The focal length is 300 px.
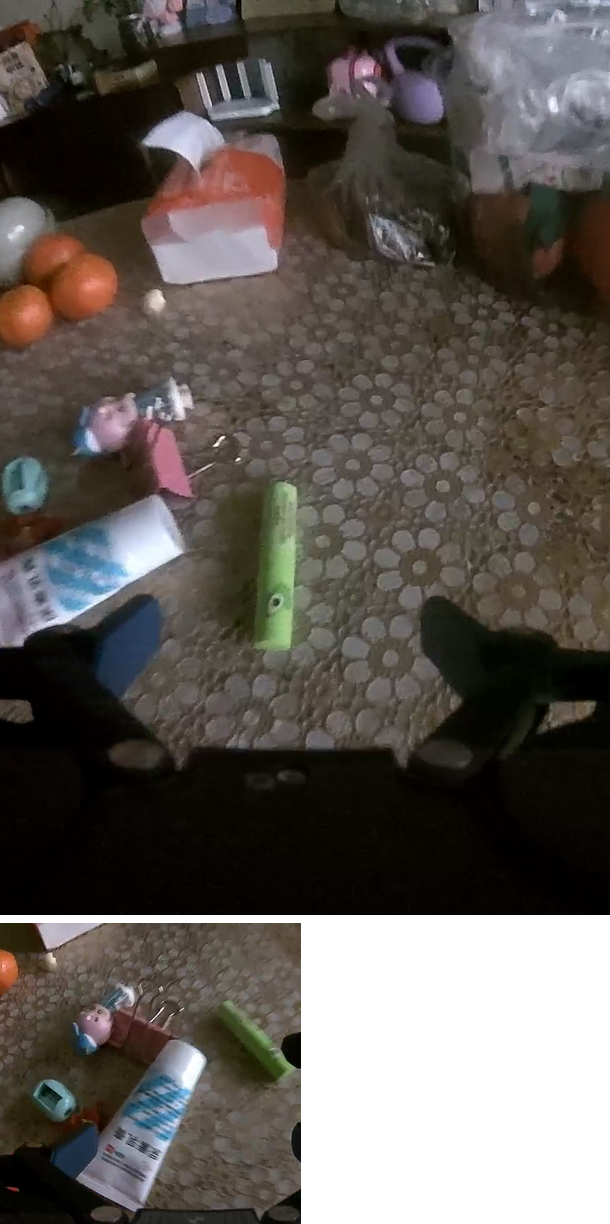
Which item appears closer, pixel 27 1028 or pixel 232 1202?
pixel 232 1202

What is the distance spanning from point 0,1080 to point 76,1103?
0.285 feet

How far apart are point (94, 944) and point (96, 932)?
0.022 meters

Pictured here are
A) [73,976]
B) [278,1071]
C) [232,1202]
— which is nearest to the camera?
[232,1202]

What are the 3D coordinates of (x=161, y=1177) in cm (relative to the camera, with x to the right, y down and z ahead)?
(0.6, 7.5, 20.7)

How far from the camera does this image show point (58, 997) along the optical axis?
0.960 ft

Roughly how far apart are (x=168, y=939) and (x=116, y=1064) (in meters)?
0.155

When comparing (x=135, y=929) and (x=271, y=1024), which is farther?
(x=135, y=929)

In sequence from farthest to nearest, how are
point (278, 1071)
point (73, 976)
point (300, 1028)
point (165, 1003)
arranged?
point (73, 976), point (165, 1003), point (300, 1028), point (278, 1071)

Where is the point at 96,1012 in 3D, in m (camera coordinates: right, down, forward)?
(-0.044, -0.049, 0.241)

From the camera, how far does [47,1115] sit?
0.226 meters

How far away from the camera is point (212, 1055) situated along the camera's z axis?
241mm

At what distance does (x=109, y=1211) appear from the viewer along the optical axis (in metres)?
0.065

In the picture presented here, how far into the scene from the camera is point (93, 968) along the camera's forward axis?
302mm

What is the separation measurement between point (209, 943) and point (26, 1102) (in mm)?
241

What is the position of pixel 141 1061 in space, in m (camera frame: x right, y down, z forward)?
(-0.008, -0.010, 0.245)

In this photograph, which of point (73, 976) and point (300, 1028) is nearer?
point (300, 1028)

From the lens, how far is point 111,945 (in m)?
0.314

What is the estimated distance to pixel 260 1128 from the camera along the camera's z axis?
0.689ft

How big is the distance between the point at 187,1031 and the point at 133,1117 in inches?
3.72

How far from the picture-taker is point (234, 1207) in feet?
0.623

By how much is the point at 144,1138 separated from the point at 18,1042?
166mm

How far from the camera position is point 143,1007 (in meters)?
0.271
